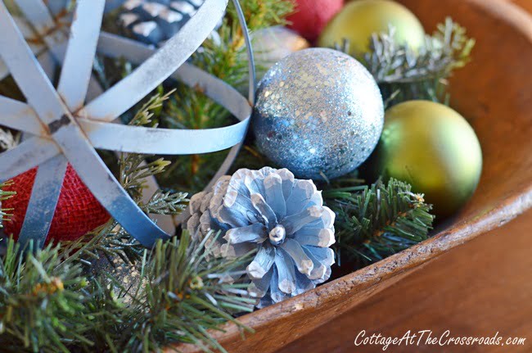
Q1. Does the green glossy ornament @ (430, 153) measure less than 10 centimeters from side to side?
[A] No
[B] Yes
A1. B

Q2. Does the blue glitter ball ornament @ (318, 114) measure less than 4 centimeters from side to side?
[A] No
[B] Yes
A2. A

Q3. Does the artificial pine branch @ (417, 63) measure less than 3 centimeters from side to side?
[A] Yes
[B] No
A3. B

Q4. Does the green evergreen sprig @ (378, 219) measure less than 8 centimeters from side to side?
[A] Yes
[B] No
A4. A

